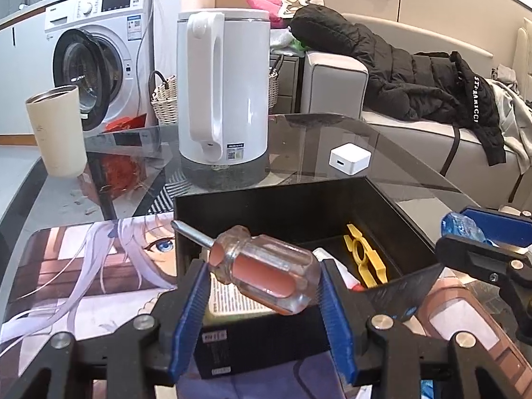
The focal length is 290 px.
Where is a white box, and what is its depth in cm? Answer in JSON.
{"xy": [351, 159], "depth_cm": 41.1}
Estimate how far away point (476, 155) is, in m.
0.912
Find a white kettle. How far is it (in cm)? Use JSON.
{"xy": [222, 46], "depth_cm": 32.9}
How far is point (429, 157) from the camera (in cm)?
94.3
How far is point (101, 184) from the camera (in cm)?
35.6
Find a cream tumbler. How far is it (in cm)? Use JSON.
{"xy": [54, 110], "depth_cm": 30.0}
